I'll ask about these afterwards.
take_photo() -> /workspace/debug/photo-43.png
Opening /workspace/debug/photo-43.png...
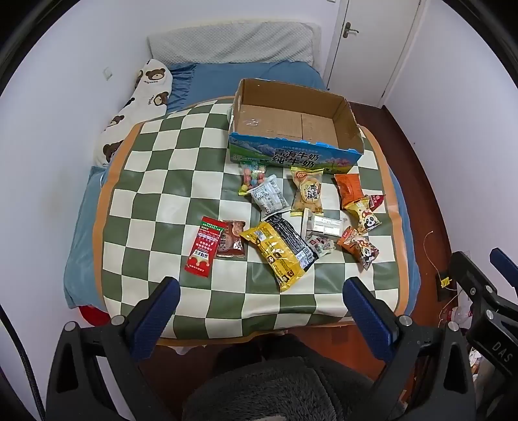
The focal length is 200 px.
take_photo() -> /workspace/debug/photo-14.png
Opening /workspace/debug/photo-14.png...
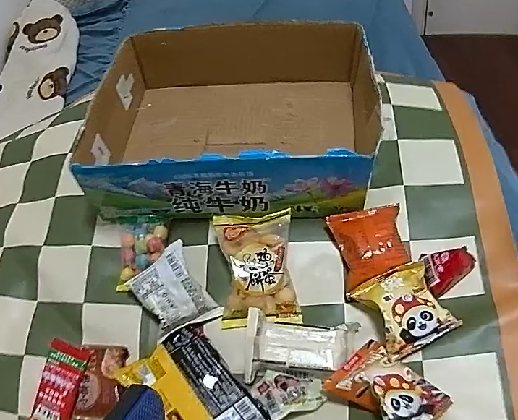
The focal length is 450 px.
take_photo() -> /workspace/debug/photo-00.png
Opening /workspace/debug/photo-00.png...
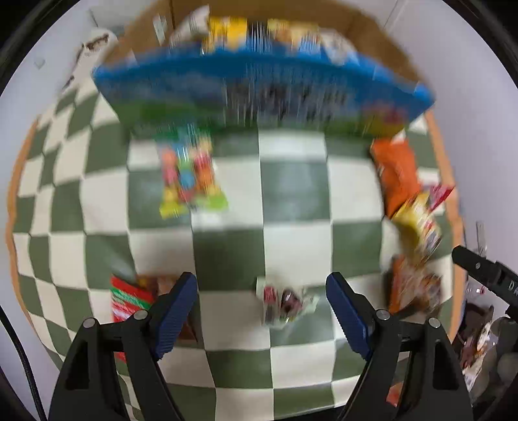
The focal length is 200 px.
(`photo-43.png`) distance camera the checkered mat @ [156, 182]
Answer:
It's roughly 465 millimetres from the lens.
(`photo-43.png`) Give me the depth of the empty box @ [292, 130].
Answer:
Somewhere near 554 millimetres.
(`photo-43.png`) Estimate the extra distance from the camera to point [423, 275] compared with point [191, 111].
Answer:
It's 575 millimetres farther away.
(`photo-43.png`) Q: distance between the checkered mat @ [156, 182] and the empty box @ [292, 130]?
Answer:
418 millimetres or so.
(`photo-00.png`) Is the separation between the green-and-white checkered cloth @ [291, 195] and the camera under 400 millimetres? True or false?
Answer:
true
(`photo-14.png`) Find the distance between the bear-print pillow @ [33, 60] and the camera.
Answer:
Estimated at 1433 millimetres.
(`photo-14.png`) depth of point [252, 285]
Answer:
Its depth is about 459 millimetres.
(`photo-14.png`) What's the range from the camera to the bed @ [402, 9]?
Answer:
Its depth is about 1408 millimetres.
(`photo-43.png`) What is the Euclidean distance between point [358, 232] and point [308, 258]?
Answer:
About 148 millimetres.
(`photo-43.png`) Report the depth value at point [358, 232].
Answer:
I'd estimate 454 millimetres.
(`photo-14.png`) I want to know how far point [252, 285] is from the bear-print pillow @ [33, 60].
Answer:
My estimate is 1438 millimetres.
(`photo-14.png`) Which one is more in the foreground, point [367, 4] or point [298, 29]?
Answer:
Point [298, 29], I think.
